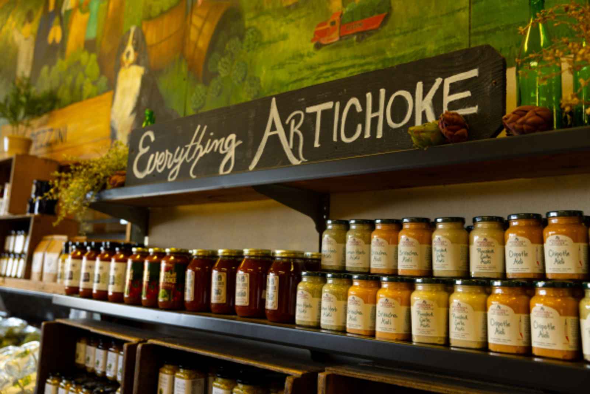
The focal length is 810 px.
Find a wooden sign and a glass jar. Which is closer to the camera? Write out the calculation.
Wooden sign: pixel (324, 119), depth ≈ 164.6 cm
Glass jar: pixel (554, 321), depth ≈ 121.9 cm
Comparison: 121.9 < 164.6
Closer: glass jar
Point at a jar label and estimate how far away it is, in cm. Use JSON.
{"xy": [553, 329], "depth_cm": 121.8}
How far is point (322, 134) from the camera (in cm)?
164.4
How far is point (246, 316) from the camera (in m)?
1.63
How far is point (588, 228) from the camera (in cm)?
126.9
